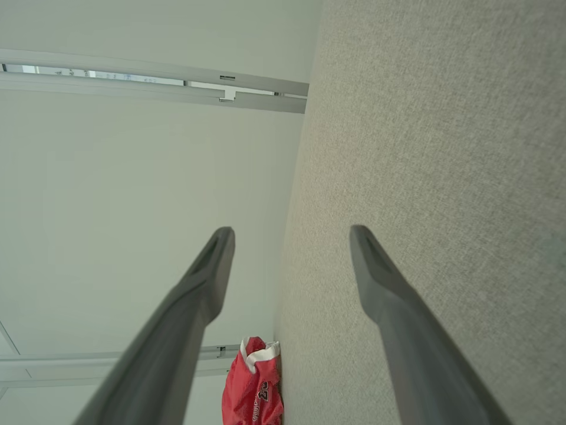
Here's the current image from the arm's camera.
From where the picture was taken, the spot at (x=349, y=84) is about 26 cm away.
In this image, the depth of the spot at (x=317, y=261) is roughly 33 cm.
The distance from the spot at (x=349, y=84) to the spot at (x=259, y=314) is 103 cm.
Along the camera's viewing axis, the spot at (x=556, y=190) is 11 cm out.
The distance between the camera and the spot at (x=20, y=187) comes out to 74 cm.
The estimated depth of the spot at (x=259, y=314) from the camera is 114 cm.
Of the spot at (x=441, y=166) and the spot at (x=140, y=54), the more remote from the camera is the spot at (x=140, y=54).
